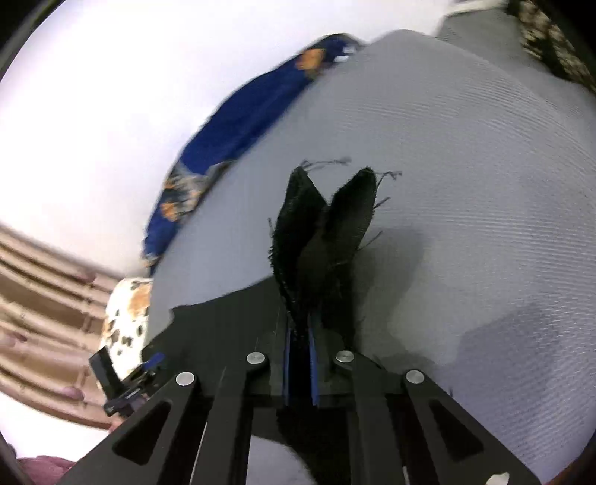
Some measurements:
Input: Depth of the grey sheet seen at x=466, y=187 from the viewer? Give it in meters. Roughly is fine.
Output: 0.14 m
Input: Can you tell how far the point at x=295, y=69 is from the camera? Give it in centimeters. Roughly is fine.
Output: 33 cm
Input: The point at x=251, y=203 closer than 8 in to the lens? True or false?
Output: false
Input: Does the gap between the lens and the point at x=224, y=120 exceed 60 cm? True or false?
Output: false
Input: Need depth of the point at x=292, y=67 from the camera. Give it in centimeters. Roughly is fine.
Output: 33 cm
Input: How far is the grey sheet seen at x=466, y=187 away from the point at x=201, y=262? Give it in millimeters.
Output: 476 mm
